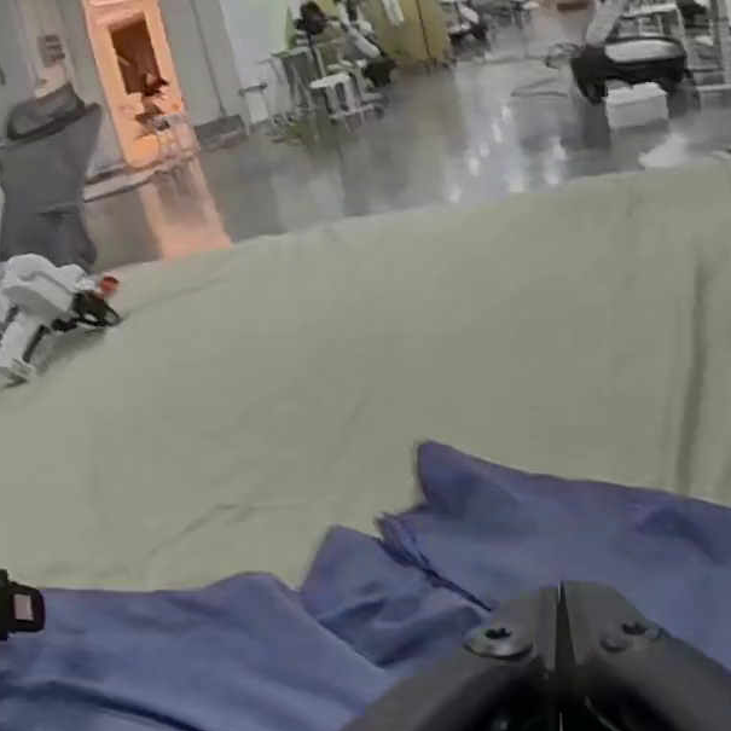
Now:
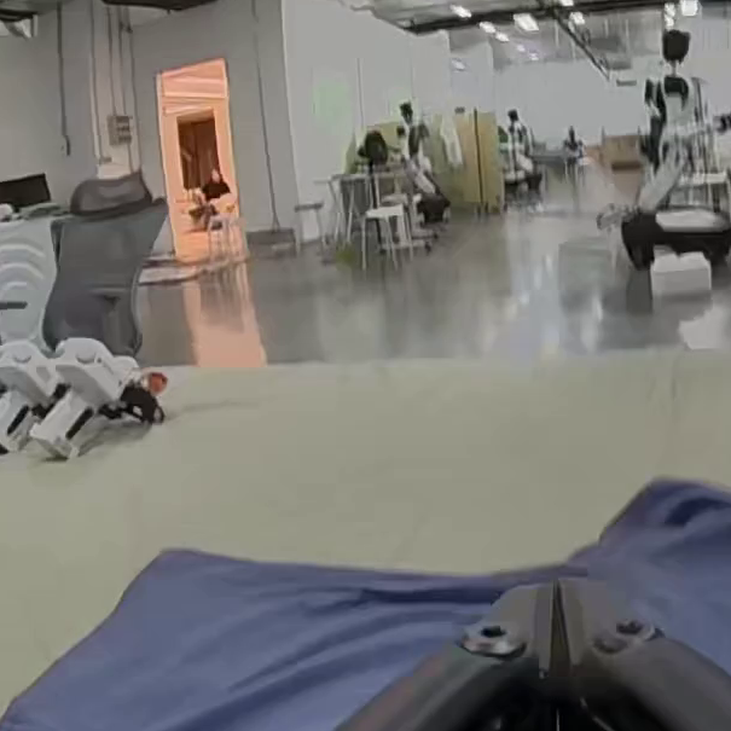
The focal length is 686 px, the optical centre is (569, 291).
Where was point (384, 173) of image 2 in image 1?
[325, 42]
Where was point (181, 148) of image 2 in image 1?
[116, 54]
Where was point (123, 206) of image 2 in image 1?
[58, 119]
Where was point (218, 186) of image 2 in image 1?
[156, 84]
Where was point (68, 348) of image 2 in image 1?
[10, 269]
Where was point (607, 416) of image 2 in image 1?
[560, 246]
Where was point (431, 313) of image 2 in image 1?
[391, 175]
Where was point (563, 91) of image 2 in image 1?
out of view
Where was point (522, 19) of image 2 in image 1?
out of view
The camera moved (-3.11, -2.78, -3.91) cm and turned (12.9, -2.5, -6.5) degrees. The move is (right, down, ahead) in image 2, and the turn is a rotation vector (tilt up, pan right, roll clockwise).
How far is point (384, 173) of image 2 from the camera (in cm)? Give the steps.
Match in image 1: (325, 42)
Lens distortion: too large to triangulate
Depth ~ 654.1 cm
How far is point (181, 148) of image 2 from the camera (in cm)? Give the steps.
Match in image 1: (116, 54)
Lens distortion: too large to triangulate
Depth ~ 703.9 cm
